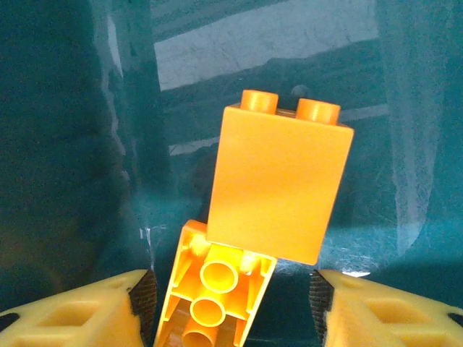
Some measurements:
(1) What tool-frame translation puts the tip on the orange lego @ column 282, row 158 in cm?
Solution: To land the fingertips on the orange lego @ column 282, row 158, translate the gripper 1.2 centimeters right, 4.5 centimeters up and 0.2 centimeters back.
